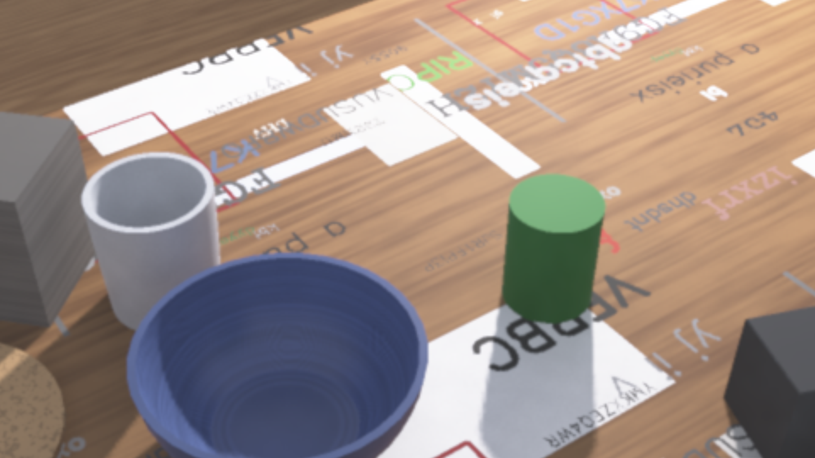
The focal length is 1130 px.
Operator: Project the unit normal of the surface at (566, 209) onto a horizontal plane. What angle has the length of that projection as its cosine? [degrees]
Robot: About 90 degrees.
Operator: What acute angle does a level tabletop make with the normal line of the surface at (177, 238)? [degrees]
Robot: About 1 degree.
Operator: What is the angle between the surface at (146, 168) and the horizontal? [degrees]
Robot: About 89 degrees.
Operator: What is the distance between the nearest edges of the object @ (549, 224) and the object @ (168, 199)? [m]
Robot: About 0.114 meters.
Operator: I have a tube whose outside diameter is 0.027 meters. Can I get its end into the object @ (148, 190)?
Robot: Yes.
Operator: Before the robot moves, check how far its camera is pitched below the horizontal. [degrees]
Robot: About 39 degrees.
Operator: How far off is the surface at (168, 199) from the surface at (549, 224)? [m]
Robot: About 0.156 meters.
